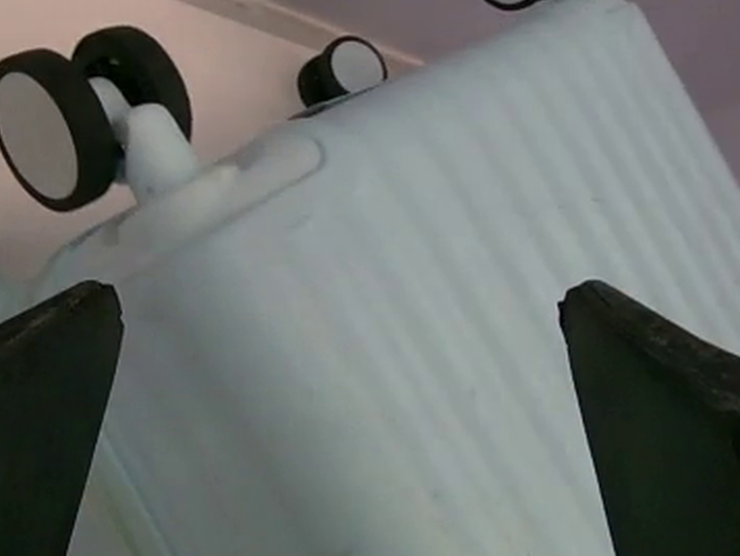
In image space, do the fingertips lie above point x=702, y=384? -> Yes
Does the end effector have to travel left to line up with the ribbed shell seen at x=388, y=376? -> No
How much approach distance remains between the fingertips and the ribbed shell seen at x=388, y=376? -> 39 millimeters
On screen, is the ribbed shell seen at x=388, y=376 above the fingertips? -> No
